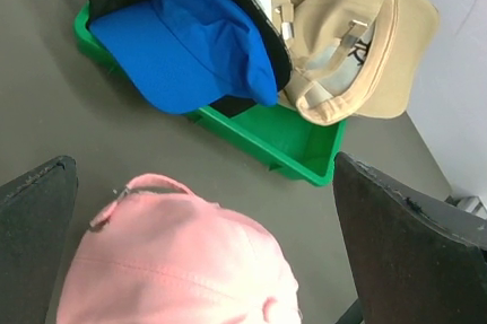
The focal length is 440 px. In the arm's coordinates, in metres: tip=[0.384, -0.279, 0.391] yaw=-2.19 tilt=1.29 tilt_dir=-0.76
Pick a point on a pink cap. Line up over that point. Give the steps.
Pink cap: at (180, 288)
Spot straight below the gripper: (52, 246)
Offset right in the picture ~ 0.061 m
Offset up in the picture ~ -0.040 m
Picture right, in the arm's axes = (cos(yaw), sin(yaw)) = (cos(-2.19), sin(-2.19)) = (-0.580, -0.814)
Picture up, in the arm's axes = (-sin(yaw), cos(yaw)) = (0.814, -0.580)
Move = offset right * picture right + offset up * picture up = 0.061 * (-0.580, -0.814) + (-0.040) * (0.814, -0.580) = (-0.068, -0.026) m
New position = tip + move = (0.384, -0.279) + (-0.068, -0.026) = (0.316, -0.305) m
Length of the move = sqrt((-0.068)**2 + (-0.026)**2) = 0.073 m
Already lined up (within 0.02 m)? 0.073 >= 0.02, so no
